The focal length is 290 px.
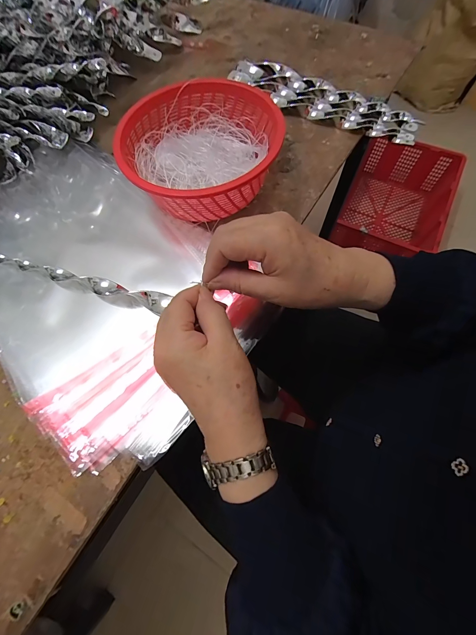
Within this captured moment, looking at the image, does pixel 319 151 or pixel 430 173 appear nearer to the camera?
pixel 319 151

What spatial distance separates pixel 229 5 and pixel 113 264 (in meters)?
0.585

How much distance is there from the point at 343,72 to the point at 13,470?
680 millimetres

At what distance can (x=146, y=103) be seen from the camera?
12.87 inches

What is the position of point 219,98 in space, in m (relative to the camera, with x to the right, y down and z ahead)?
(-0.022, -0.270, 0.347)

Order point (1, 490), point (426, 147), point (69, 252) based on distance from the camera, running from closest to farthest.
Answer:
1. point (1, 490)
2. point (69, 252)
3. point (426, 147)

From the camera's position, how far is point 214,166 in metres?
0.339

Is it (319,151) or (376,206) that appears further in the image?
(376,206)

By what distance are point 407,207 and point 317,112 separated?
3.506ft

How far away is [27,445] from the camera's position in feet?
0.883

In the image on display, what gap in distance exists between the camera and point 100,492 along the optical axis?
0.829 ft

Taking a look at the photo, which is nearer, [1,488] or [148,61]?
[1,488]

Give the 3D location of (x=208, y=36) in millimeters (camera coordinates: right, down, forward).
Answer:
(-55, -517, 513)

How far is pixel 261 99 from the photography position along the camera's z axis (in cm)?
31.9

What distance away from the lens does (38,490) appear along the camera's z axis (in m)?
0.255

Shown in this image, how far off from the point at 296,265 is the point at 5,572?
0.337 m

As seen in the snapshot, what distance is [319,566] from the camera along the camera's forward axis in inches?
8.26

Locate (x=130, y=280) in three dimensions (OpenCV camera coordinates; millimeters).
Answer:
(-122, -42, 321)

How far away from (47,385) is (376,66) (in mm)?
641

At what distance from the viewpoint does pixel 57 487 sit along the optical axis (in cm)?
25.5

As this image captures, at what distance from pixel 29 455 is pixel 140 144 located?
0.351m

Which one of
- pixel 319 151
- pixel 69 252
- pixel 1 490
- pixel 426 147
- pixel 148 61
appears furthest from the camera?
pixel 426 147

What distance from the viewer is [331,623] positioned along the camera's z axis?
184 millimetres
